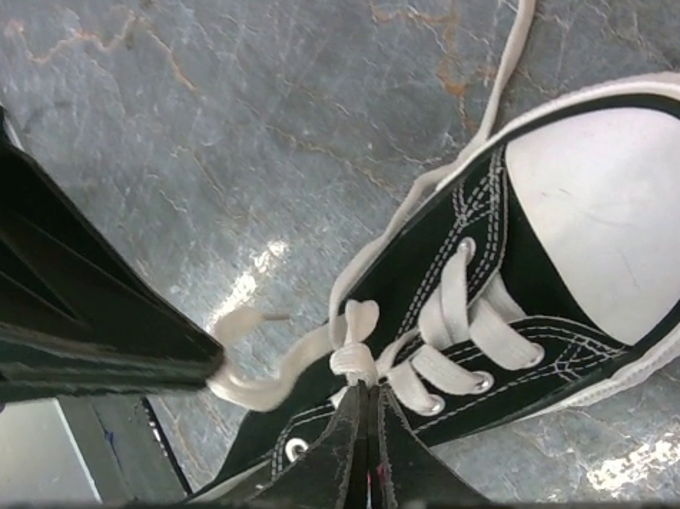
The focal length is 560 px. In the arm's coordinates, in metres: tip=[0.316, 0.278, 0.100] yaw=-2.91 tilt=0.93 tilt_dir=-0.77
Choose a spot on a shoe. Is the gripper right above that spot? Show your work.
Shoe: at (589, 236)
Spot straight below the gripper: (418, 385)
Gap right in the image ≈ 0.045 m
Gap up in the image ≈ 0.043 m
Image right, in the arm's axes = (cos(yaw), sin(yaw)) = (cos(-2.91), sin(-2.91)) = (-0.973, -0.230)
Image up, in the arm's axes = (-sin(yaw), cos(yaw)) = (0.230, -0.973)
Move = gap right × image right + gap up × image up = 0.045 × (-0.973, -0.230) + 0.043 × (0.230, -0.973) = (-0.034, -0.052) m
Goal = tip + move = (0.316, 0.278) + (-0.034, -0.052) = (0.282, 0.226) m
Length of the move = √((-0.034)² + (-0.052)²) = 0.062 m
Lined up (within 0.02 m)? 0.062 ≥ 0.02, so no
